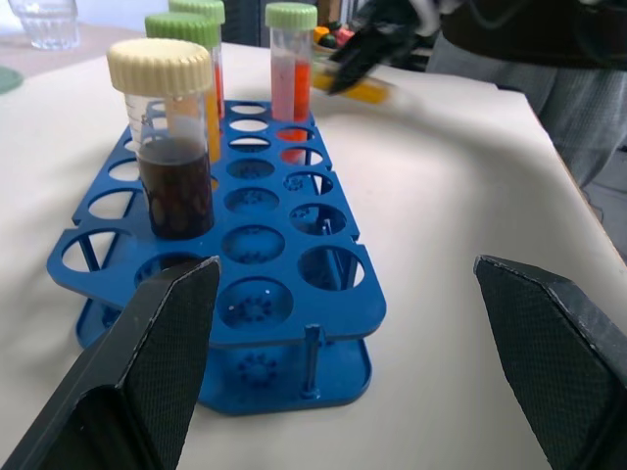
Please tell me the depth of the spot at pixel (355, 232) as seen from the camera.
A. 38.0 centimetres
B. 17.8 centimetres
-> B. 17.8 centimetres
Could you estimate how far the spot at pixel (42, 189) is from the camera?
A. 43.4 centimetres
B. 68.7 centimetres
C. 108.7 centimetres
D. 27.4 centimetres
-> D. 27.4 centimetres
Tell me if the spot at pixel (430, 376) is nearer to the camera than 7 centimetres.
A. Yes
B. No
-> B. No
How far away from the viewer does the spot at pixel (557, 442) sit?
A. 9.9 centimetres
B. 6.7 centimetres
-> B. 6.7 centimetres
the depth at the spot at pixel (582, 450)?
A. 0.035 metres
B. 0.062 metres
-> B. 0.062 metres
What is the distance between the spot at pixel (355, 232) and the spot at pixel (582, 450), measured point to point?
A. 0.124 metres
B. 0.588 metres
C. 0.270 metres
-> A. 0.124 metres
